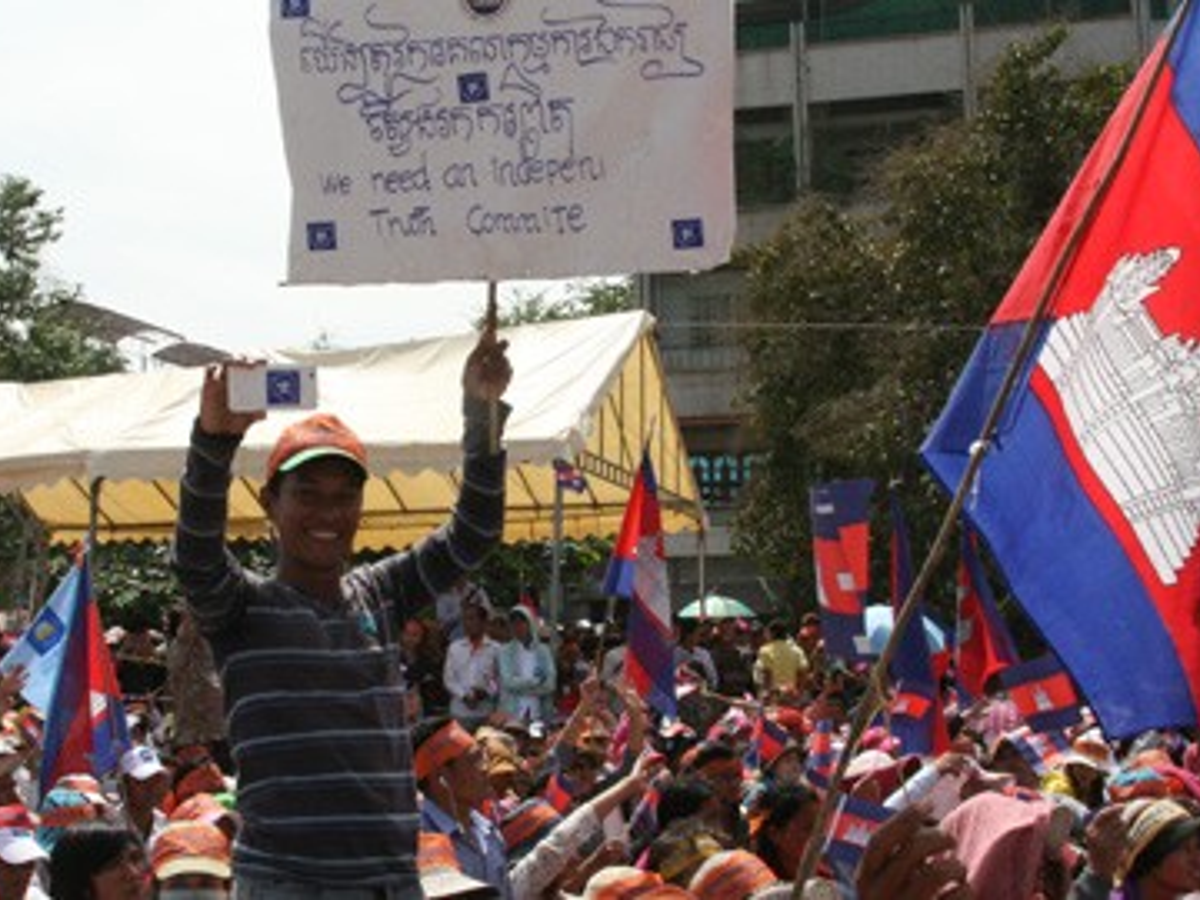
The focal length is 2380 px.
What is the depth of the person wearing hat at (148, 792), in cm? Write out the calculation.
Opposite edges: (151, 745), (147, 841)
Real span ≈ 38.0 cm
Span in pixels = √((151 - 147)² + (841 - 745)²) = 96 px
Distance from the camera = focal length · real span / span in pixels = 2380 · 38.0 / 96 = 942.1 cm
